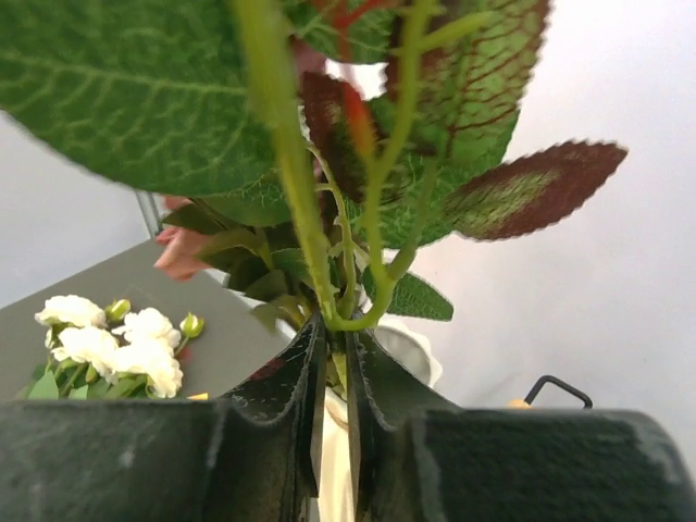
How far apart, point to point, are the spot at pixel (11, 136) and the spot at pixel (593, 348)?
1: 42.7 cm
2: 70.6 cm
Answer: 2
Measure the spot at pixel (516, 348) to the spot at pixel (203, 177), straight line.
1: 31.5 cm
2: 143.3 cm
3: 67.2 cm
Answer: 1
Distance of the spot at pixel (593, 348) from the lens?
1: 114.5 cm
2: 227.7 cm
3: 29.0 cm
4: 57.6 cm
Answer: 3
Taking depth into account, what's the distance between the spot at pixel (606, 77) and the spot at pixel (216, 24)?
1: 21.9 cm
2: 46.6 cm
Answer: 1
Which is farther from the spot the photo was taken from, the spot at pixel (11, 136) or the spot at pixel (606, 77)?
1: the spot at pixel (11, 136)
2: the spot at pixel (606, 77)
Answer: 1
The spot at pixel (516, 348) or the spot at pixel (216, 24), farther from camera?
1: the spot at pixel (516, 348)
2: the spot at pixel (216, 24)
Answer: 1
